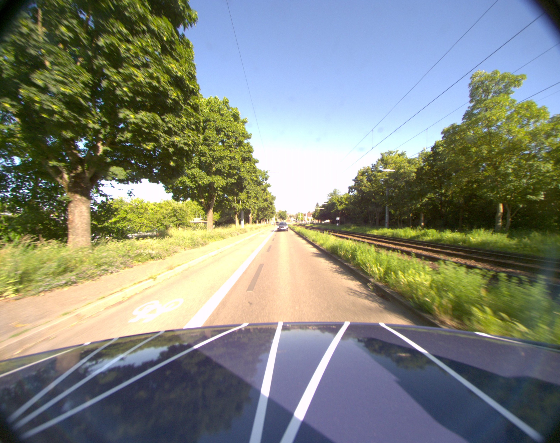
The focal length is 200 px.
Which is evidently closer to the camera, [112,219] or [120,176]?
[120,176]

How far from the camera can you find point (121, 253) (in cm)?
731

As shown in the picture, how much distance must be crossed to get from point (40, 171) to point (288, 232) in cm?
2549

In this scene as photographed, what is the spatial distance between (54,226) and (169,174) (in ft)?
26.0

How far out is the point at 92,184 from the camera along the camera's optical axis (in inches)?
272

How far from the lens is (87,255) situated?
634 cm

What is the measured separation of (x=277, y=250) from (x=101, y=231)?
1004 cm

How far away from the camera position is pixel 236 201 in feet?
92.8

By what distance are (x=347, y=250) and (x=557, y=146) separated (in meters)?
20.5

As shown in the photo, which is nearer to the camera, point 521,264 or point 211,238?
point 521,264

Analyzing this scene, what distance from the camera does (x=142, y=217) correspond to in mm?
48040

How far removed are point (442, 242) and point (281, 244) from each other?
10085mm

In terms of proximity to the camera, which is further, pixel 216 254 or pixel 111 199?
pixel 111 199

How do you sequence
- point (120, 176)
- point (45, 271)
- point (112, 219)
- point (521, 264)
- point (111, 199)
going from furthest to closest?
point (112, 219) → point (111, 199) → point (521, 264) → point (120, 176) → point (45, 271)

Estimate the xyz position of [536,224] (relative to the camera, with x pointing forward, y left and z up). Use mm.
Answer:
(19411, -25218, -90)

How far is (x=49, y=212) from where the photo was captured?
10674 millimetres

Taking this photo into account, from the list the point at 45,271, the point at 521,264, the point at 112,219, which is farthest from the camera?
the point at 112,219

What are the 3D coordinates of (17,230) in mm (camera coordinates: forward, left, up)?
(7615, 10213, -248)

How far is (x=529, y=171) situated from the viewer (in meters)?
14.0

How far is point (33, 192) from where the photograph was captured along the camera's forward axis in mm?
9188

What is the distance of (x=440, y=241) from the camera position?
39.9 ft

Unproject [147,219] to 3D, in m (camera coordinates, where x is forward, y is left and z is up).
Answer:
(48.09, 32.72, 1.10)

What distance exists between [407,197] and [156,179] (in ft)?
94.1
